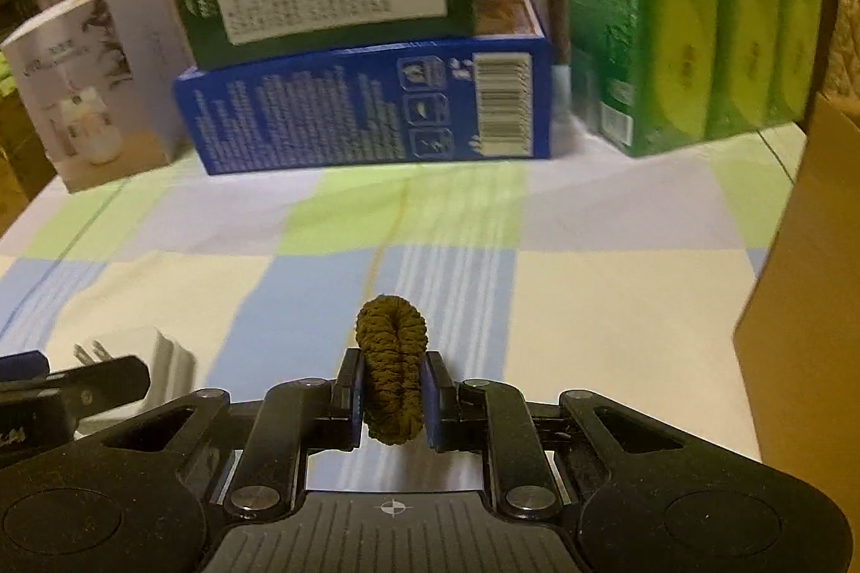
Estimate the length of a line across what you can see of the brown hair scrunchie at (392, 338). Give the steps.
True size ≈ 4.3 cm
Edges: (388, 296), (399, 443)
Size in the image = √((399 − 388)² + (443 − 296)²) = 147 px
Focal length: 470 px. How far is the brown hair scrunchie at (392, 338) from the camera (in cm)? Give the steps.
Distance from the camera = focal length × true size ÷ size in the image = 470 × 4.3 ÷ 147 = 13.7 cm
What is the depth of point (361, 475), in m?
0.173
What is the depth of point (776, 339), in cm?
13.7
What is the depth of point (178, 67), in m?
0.412
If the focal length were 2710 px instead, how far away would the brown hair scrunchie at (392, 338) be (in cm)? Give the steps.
Distance from the camera = focal length × true size ÷ size in the image = 2710 × 4.3 ÷ 147 = 79.3 cm
